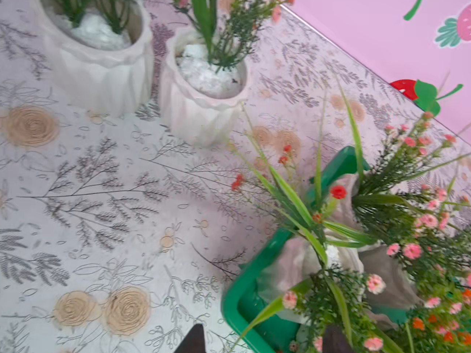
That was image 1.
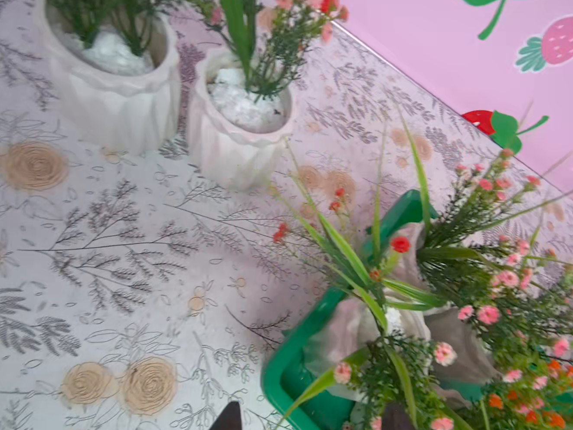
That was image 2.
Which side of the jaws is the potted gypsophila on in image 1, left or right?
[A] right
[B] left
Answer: [B]
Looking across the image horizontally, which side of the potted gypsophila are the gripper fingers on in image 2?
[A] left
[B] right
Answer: [B]
